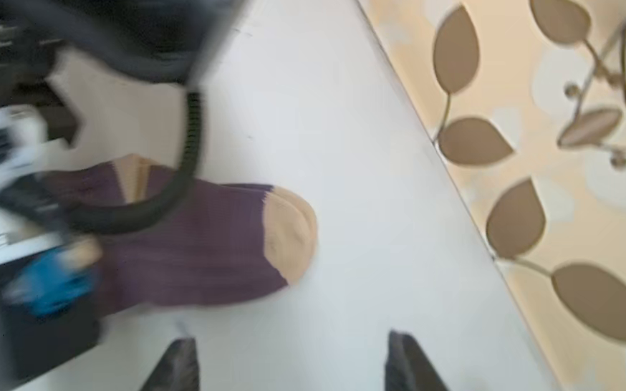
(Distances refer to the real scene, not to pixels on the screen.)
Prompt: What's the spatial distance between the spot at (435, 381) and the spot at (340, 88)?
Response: approx. 0.515m

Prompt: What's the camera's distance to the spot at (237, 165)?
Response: approx. 0.428m

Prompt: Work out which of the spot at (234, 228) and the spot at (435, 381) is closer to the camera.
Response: the spot at (435, 381)

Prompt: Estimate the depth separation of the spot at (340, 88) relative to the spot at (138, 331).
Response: approx. 0.256m

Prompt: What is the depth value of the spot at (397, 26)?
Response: approx. 0.712m

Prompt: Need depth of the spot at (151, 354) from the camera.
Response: approx. 0.326m

